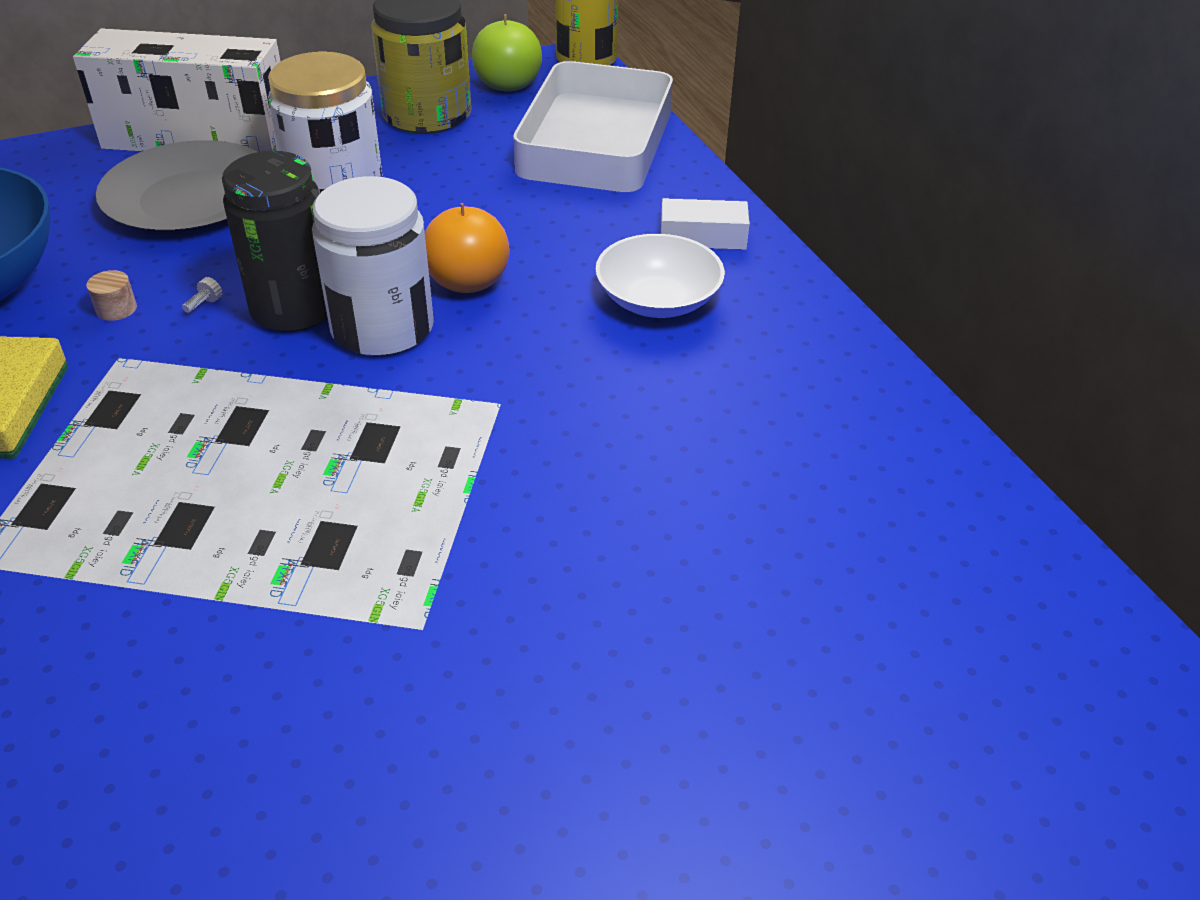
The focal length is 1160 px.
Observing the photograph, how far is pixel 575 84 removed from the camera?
1.195 meters

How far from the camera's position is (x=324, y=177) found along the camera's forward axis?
3.308 feet

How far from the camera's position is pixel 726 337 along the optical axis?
0.912 meters

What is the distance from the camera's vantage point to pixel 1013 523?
0.771 metres

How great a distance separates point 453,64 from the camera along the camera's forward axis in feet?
3.614

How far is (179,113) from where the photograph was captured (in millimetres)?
1075

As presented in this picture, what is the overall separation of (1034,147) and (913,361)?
0.247 metres

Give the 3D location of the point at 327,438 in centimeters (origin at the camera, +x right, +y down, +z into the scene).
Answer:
(-19.3, -0.8, 82.1)

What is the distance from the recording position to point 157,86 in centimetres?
105.8

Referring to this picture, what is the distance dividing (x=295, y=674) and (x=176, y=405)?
269 millimetres

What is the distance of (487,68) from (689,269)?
367 mm

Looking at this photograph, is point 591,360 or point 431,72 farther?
point 431,72

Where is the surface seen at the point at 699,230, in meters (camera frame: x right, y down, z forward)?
(0.085, -0.187, 0.990)

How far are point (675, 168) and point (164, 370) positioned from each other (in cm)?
50.3

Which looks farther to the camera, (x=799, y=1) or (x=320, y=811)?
(x=799, y=1)

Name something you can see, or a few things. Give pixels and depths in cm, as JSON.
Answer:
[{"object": "plate", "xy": [170, 185], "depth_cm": 105.7}, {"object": "bowl", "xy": [659, 274], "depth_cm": 96.5}]

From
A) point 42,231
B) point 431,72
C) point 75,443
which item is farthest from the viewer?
point 431,72

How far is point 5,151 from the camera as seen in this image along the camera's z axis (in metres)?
1.105
